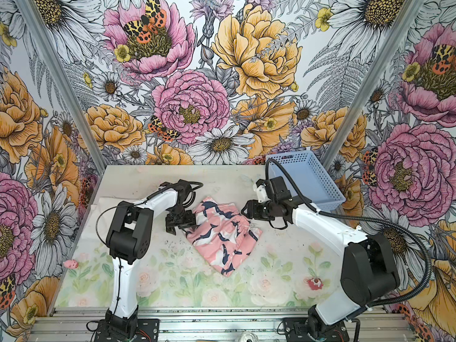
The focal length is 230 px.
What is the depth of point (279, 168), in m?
0.666
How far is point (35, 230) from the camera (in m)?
0.779
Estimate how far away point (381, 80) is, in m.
0.877
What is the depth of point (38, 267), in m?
0.792
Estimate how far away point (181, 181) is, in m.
0.882
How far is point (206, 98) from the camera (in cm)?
98.5
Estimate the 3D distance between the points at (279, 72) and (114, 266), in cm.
89.2
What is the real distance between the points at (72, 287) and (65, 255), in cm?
16.2
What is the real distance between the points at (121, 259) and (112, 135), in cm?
74.2
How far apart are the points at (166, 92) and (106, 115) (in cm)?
29.7
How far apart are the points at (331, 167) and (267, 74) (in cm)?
62.6
